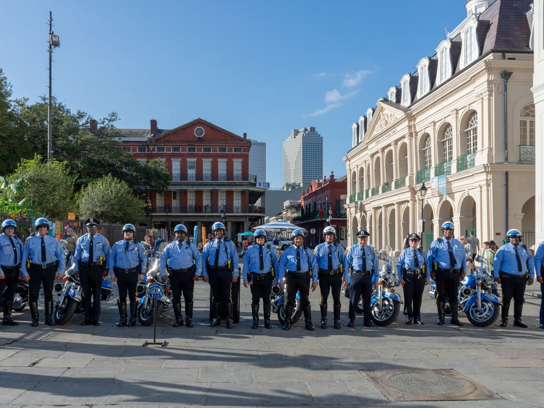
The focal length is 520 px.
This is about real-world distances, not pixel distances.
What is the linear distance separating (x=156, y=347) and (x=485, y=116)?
2137 cm

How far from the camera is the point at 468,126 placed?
2740 cm

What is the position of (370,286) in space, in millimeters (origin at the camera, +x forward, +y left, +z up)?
(9977, -1895, -1587)

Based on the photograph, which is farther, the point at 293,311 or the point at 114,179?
the point at 114,179

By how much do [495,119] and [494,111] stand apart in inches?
15.1

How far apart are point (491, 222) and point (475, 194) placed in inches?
77.2

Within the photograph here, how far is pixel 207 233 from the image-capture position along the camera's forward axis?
67.7 metres

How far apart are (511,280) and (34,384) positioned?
8.50 m

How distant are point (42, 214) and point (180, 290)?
1114 cm

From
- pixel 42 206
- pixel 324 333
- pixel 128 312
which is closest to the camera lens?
pixel 324 333

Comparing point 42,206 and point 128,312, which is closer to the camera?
point 128,312

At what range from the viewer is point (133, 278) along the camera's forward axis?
32.6 ft

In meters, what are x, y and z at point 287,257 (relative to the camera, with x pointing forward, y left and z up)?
(9.77, -0.29, -1.01)

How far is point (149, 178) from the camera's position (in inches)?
1997

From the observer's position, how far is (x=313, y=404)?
5.36m

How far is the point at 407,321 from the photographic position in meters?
10.4

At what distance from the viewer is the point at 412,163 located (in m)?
34.5

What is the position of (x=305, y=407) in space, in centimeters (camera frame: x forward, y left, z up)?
(527, -34, -206)

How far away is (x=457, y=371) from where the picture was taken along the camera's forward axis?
669cm

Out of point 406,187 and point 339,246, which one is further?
point 406,187

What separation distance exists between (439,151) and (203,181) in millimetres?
36391

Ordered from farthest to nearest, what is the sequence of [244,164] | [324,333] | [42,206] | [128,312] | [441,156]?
[244,164], [441,156], [42,206], [128,312], [324,333]

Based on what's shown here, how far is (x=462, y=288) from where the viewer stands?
35.2 feet
